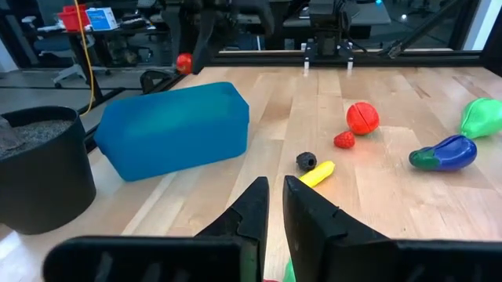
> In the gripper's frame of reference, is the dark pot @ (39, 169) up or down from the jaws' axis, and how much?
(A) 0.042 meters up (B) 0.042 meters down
B
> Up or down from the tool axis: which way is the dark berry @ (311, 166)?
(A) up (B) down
B
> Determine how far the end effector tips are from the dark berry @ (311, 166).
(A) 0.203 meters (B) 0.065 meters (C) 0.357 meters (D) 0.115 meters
A
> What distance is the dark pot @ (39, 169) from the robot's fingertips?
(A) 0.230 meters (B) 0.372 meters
A
